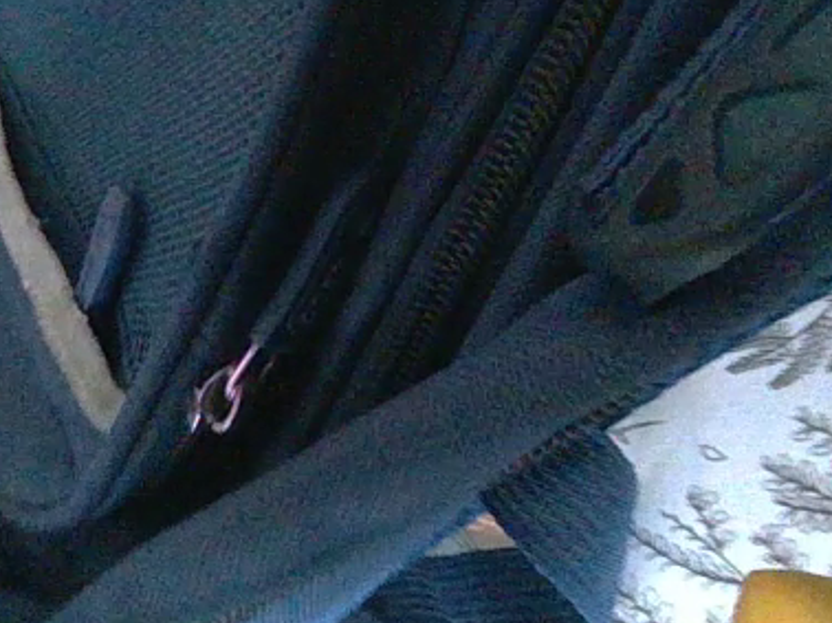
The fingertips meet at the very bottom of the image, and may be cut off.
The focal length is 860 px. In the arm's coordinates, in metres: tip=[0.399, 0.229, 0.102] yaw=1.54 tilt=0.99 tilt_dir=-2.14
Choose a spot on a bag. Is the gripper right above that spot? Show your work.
Bag: pixel (278, 97)
Where the gripper would land: (731, 498)
Offset right in the image ~ -0.026 m
Offset up in the image ~ 0.064 m
Image right, in the arm's axes = (cos(yaw), sin(yaw)) = (cos(1.54), sin(1.54)) = (0.031, 1.000)
Image up, in the arm's axes = (-sin(yaw), cos(yaw)) = (-1.000, 0.031)
Move = offset right * image right + offset up * image up = -0.026 * (0.031, 1.000) + 0.064 * (-1.000, 0.031) = (-0.065, -0.024) m
Goal = tip + move = (0.399, 0.229) + (-0.065, -0.024) = (0.334, 0.205) m
Length of the move = sqrt((-0.065)**2 + (-0.024)**2) = 0.069 m
Lined up (within 0.02 m)? 0.069 >= 0.02, so no
